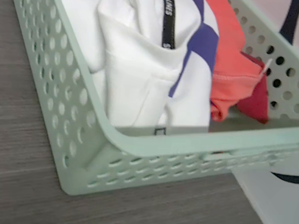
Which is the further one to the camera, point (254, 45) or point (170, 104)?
point (254, 45)

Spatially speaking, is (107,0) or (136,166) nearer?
(136,166)

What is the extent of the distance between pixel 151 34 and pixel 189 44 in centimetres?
4.0

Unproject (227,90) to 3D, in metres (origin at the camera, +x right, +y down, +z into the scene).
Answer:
(0.059, -0.017, 0.271)

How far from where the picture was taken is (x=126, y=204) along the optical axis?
0.225 metres

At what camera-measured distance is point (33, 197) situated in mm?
186

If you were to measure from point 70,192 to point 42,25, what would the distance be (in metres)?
0.120

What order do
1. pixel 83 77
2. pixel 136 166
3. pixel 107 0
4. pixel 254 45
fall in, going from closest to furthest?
pixel 83 77, pixel 136 166, pixel 107 0, pixel 254 45

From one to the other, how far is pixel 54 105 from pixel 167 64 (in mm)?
82

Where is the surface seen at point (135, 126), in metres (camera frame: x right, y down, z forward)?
(-0.011, 0.009, 0.212)

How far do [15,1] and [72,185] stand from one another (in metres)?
0.200

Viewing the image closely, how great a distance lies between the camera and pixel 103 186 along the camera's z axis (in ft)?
0.660

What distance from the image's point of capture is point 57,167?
200 millimetres

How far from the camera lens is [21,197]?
181 mm

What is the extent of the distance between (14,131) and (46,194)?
5.0 centimetres

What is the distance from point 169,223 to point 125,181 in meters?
0.050

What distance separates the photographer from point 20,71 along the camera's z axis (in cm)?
23.9

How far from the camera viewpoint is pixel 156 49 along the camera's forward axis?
0.201 m

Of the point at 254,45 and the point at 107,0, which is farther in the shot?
the point at 254,45

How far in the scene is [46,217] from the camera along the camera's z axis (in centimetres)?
18.4

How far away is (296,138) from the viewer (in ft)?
0.771

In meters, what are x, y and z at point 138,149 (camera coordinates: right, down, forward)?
(-0.007, 0.016, 0.147)

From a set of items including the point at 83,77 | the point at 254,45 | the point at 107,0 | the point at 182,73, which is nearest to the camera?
the point at 83,77
